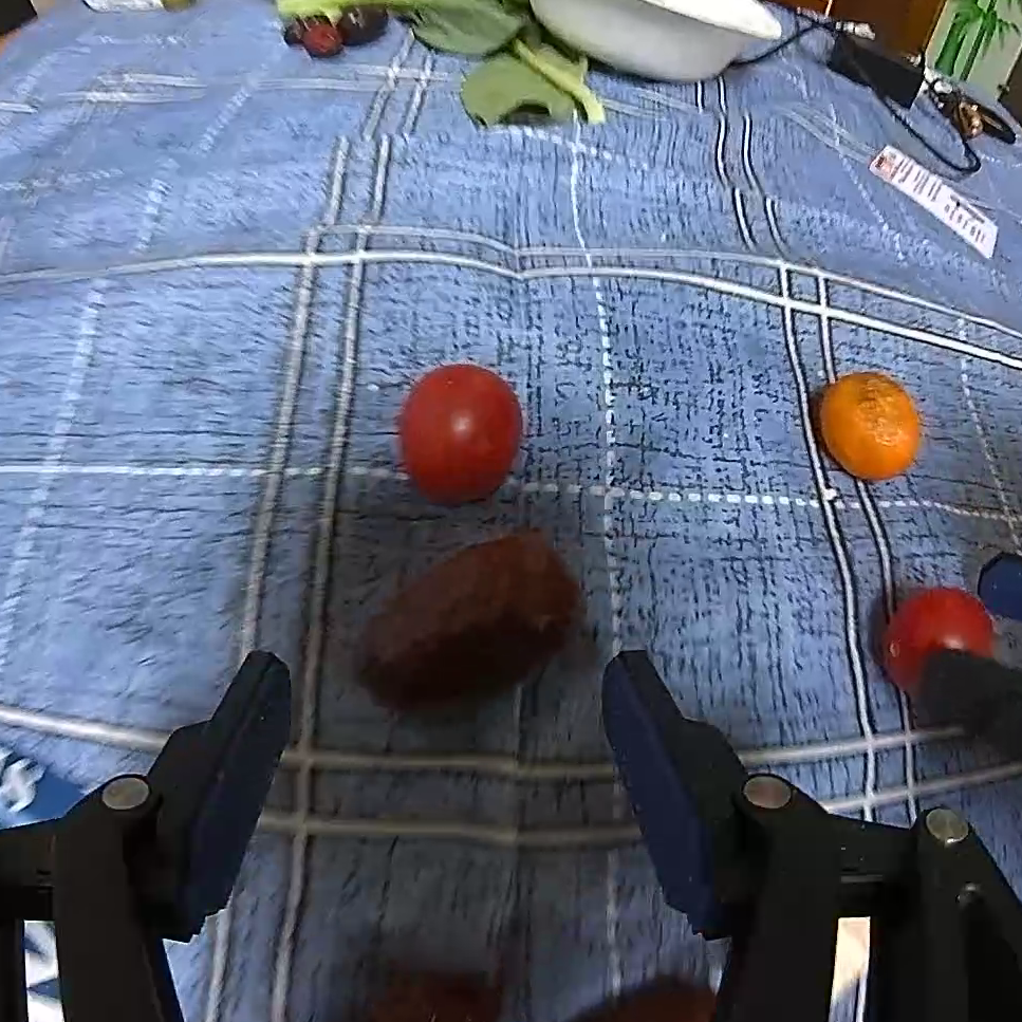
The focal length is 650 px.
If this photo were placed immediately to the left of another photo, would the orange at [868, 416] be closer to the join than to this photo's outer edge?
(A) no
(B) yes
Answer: B
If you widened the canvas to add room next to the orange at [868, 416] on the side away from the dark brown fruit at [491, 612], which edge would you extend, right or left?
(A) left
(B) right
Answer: B
